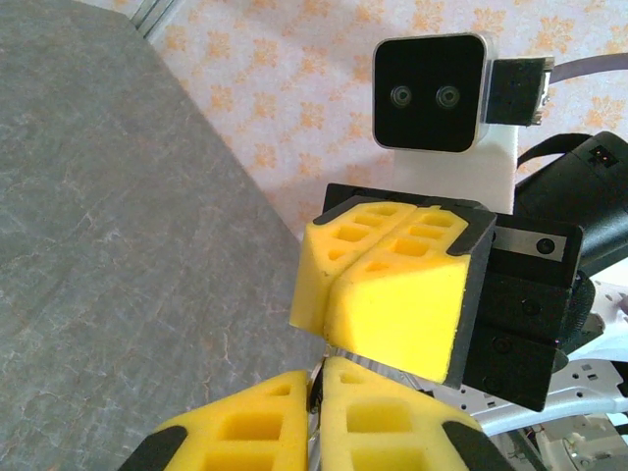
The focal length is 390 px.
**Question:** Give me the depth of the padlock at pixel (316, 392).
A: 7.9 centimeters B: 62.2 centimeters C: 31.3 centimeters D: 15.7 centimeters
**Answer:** A

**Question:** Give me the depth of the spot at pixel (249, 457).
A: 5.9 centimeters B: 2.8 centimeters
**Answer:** A

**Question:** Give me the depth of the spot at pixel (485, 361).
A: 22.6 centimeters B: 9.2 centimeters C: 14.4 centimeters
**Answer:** C

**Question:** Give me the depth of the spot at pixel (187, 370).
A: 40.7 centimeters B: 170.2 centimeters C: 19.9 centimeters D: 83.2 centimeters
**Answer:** A

